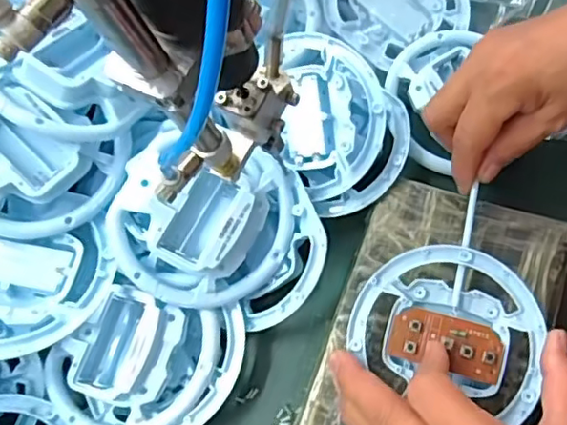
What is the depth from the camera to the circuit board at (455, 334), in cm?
32.3
